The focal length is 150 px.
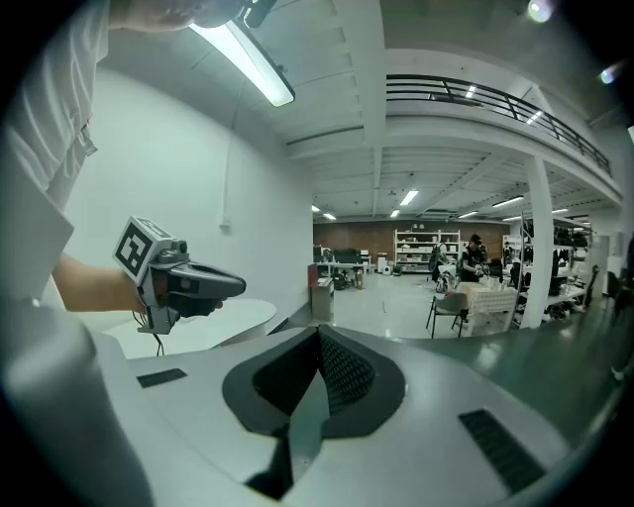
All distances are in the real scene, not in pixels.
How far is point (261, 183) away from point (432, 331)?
3.052 m

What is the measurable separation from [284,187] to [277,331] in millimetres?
1947

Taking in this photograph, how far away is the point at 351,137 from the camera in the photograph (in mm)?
1672

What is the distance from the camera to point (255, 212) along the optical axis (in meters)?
1.454

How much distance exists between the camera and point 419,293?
3.696 meters

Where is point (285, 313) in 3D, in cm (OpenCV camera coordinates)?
(-44.9, 87.2, 200.5)

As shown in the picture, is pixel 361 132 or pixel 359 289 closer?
pixel 361 132

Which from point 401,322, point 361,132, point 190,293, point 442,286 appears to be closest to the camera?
point 190,293

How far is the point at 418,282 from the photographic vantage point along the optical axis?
471.0 centimetres

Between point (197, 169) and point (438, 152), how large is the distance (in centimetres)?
320.1

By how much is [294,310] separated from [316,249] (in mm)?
3078

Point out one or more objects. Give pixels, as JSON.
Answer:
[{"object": "dressing table", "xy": [214, 324]}]

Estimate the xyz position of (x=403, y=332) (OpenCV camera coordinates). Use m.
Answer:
(1.404, 1.309, 2.066)

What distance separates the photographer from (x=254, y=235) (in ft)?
4.783

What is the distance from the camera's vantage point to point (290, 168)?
6.836 feet

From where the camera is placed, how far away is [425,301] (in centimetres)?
310.8

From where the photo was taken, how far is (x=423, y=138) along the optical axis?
1.324m

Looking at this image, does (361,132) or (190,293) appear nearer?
(190,293)
